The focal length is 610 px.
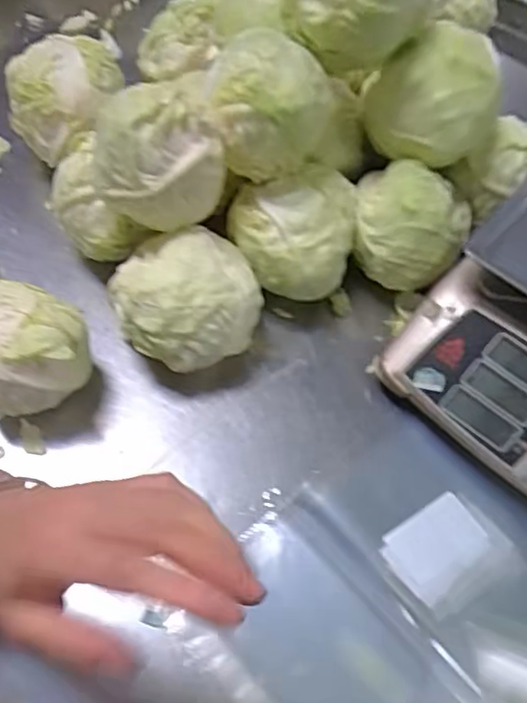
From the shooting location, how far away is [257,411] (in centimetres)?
63.4

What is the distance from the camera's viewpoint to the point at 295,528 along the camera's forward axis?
22.44 inches

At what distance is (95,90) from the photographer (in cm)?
70.5

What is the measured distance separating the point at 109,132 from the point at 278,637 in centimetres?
46.0

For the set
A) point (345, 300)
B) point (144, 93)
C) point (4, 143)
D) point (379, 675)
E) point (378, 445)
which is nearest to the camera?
point (379, 675)

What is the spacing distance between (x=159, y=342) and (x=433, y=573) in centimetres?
33.3

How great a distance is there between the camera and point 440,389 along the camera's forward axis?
0.617 metres

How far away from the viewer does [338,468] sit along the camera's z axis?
60.5cm

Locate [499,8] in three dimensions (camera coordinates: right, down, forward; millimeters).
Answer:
(291, -414, 912)

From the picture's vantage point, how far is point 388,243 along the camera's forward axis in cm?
66.5

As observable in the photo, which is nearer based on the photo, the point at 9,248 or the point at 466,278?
the point at 466,278

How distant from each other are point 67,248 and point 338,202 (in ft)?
1.009

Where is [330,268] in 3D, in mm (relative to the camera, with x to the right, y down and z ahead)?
(65, -75, 651)

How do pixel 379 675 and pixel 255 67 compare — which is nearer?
pixel 379 675

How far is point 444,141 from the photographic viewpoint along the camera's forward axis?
0.651 meters

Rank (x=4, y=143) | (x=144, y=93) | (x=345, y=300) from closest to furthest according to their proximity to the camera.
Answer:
(x=144, y=93) → (x=345, y=300) → (x=4, y=143)

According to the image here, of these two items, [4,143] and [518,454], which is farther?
[4,143]

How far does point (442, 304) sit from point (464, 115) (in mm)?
165

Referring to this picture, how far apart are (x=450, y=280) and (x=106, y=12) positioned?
0.613 m

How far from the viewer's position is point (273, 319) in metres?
0.701

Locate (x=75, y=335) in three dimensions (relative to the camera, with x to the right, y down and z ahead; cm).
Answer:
(-16.7, -1.2, 54.4)

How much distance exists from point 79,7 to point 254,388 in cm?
65.2

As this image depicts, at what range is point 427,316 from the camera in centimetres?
64.1
